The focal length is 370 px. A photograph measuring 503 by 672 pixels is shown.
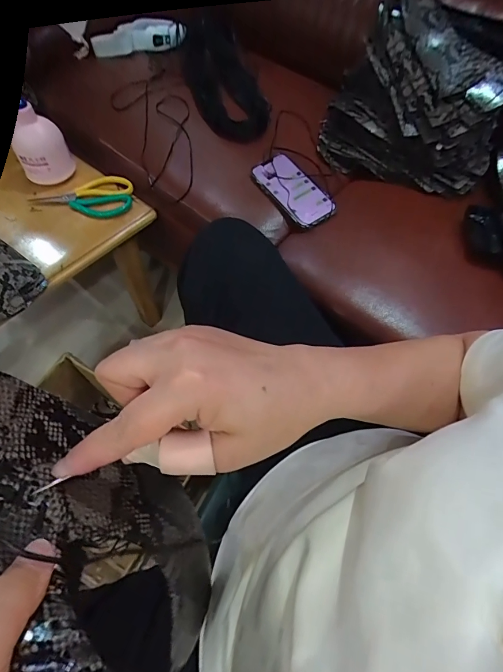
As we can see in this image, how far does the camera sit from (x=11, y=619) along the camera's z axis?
137 mm

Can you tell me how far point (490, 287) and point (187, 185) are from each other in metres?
0.54

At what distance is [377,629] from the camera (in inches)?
6.34

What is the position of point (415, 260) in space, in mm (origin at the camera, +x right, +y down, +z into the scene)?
(279, -129, 634)

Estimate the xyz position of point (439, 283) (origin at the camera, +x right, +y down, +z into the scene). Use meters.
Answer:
(0.302, -0.084, 0.596)

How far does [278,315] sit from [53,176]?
537 millimetres

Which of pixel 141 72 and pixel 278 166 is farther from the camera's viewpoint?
pixel 141 72

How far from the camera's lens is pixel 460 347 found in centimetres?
33.4

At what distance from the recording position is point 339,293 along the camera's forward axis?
0.56m

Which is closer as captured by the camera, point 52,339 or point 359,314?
point 359,314

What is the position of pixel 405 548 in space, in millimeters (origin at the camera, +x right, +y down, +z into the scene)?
(73, 101, 177)

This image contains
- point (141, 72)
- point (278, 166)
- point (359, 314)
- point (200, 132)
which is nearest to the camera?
point (359, 314)

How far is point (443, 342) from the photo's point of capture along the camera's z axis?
340 millimetres

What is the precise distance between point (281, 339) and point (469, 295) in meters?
0.30

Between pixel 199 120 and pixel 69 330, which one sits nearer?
pixel 199 120

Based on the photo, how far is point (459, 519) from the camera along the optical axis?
0.546 feet

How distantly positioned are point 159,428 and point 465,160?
71.9 centimetres

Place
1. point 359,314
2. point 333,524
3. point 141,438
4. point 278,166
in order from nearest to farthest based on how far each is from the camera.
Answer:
point 141,438 < point 333,524 < point 359,314 < point 278,166

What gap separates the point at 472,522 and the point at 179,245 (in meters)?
0.72

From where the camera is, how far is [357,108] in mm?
715

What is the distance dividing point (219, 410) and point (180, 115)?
0.77 m

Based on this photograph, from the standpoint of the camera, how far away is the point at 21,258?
614 millimetres

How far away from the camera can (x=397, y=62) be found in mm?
628
